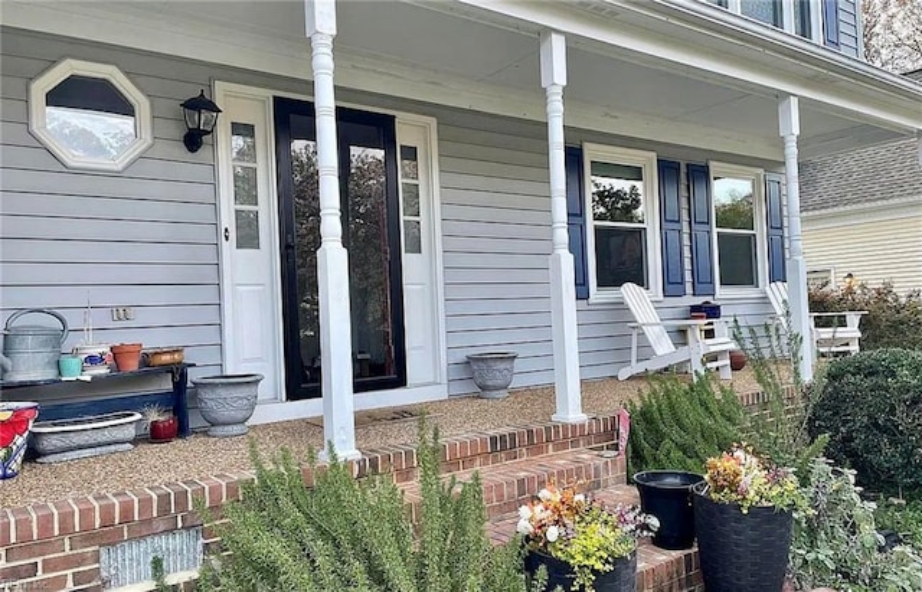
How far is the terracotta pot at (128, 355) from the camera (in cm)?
349.2
